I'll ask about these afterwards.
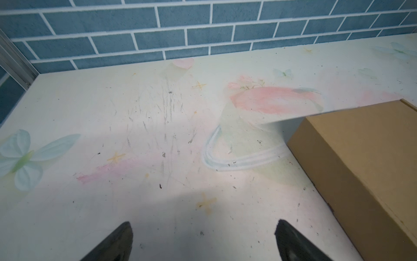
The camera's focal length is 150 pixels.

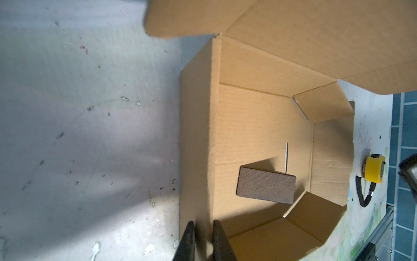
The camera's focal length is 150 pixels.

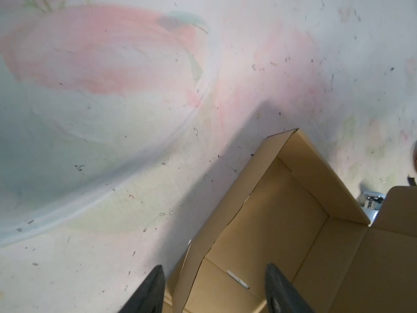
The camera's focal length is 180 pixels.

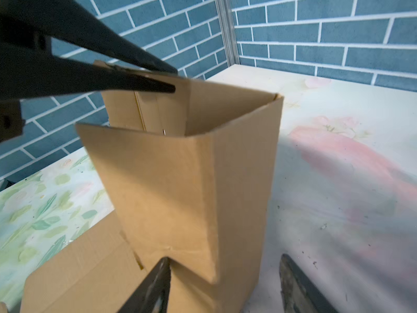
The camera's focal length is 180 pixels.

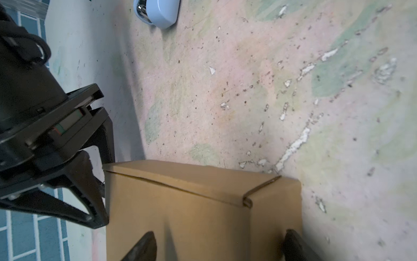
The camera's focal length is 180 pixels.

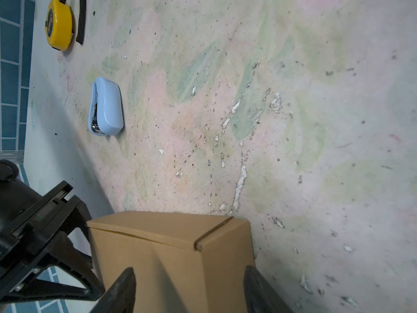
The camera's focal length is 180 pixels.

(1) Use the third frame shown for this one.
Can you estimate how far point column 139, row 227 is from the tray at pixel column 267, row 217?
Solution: 15.0 cm
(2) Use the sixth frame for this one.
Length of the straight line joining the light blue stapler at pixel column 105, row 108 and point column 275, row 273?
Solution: 21.5 cm
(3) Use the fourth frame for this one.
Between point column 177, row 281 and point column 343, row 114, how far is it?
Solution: 32.7 cm
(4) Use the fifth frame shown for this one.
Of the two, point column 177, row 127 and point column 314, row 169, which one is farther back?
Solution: point column 177, row 127
